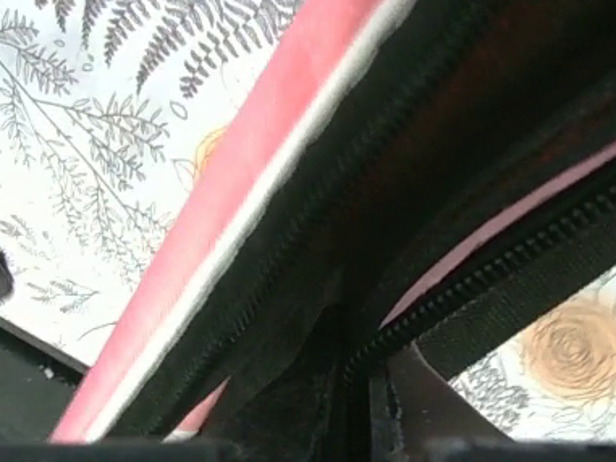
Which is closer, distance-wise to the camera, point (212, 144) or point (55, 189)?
point (212, 144)

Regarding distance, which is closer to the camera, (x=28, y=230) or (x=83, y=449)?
(x=83, y=449)

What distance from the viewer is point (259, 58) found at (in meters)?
0.273

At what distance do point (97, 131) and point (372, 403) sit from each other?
245mm

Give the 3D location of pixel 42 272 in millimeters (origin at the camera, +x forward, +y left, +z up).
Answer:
(330, 120, -19)

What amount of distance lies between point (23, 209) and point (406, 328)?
0.857ft

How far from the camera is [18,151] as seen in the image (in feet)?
1.059

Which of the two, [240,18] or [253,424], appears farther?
[240,18]

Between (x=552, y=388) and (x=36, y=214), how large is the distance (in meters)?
0.234

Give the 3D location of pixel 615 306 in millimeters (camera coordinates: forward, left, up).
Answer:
(240, -109, -27)

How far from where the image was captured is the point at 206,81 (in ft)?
0.929

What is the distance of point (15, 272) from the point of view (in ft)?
1.102

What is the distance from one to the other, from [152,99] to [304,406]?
22.7cm

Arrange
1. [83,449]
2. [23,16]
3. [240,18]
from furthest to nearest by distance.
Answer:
[23,16] → [240,18] → [83,449]

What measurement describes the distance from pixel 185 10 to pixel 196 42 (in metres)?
0.013

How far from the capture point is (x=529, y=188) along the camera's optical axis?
0.108 meters

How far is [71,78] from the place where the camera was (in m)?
0.306

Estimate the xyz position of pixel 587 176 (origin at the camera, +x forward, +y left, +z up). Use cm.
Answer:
(10.4, -4.3, 0.8)

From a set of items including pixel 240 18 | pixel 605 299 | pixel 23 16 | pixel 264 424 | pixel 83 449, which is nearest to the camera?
pixel 83 449

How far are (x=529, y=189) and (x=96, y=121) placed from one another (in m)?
0.236

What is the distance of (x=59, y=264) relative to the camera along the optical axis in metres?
0.326

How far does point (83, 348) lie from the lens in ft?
1.079

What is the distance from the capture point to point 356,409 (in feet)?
0.310
